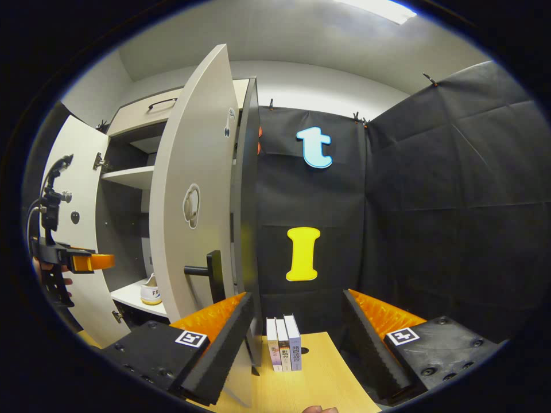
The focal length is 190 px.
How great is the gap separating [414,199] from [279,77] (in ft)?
4.887

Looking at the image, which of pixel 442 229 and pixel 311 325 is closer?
pixel 442 229

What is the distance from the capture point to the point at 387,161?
2.708 ft

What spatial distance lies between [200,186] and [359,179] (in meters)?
0.999

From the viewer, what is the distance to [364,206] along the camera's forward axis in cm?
99.9

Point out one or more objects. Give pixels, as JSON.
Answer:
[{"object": "wooden bench", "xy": [323, 384]}]

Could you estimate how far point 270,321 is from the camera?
0.530 metres

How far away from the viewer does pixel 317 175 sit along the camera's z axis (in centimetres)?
98.7

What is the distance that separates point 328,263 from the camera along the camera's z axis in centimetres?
94.9

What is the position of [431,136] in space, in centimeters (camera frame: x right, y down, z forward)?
(63.5, -34.5, 50.5)

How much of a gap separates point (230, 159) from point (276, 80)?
1357 millimetres

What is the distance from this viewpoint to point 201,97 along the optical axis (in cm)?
17.4

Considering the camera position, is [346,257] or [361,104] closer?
[346,257]

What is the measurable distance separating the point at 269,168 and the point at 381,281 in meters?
0.912

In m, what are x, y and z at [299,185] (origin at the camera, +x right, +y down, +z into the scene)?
(0.129, -0.127, 0.971)

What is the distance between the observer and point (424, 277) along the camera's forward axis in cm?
50.7

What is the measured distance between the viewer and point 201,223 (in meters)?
0.221

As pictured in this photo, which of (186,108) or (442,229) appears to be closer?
(186,108)
